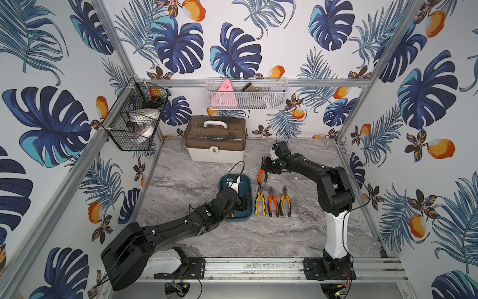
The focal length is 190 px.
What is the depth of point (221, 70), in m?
0.91
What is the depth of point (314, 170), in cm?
63.1
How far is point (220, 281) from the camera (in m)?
0.74
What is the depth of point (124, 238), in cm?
44.1
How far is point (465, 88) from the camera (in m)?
0.56
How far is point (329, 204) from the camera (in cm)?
56.4
